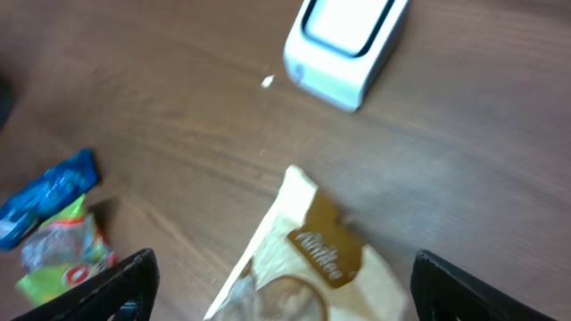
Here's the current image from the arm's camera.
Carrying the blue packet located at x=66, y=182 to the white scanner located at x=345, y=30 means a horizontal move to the right in the frame.
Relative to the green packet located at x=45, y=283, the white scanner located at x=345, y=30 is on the right in the image.
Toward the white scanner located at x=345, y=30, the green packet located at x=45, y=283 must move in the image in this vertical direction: up.
